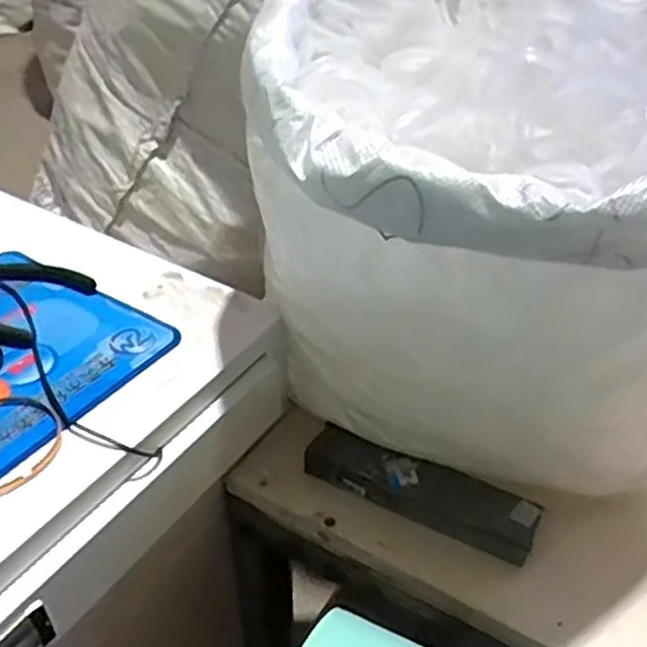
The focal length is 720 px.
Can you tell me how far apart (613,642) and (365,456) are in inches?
9.27

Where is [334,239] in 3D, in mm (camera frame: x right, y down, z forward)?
(7, -50, 440)

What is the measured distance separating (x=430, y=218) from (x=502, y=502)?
0.963 ft

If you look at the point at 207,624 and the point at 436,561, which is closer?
the point at 436,561

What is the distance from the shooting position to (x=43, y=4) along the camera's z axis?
234.1cm

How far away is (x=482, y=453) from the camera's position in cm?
53.1

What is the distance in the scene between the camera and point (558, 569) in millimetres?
536

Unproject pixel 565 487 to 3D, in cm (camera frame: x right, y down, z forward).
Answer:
(19.9, 13.5, 56.5)

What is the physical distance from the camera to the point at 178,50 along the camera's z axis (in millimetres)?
869

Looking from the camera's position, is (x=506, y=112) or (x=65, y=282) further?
(x=65, y=282)

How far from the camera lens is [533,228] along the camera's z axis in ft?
1.129

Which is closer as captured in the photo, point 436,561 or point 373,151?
point 373,151

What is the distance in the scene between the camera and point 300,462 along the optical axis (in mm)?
612

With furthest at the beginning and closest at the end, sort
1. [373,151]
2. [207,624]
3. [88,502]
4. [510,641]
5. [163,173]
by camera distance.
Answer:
[163,173] → [207,624] → [510,641] → [88,502] → [373,151]

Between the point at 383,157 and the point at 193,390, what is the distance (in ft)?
0.807

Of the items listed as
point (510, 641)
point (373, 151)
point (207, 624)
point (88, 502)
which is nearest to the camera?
point (373, 151)

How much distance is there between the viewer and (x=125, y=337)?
57.0cm

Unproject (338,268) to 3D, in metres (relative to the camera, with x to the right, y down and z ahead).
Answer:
(0.010, -0.034, 0.450)

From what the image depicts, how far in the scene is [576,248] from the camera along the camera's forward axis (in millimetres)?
350

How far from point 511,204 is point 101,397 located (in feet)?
1.050

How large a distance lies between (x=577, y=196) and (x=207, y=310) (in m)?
0.333

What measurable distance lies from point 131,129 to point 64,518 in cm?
58.9

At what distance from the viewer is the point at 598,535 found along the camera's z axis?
1.830 feet
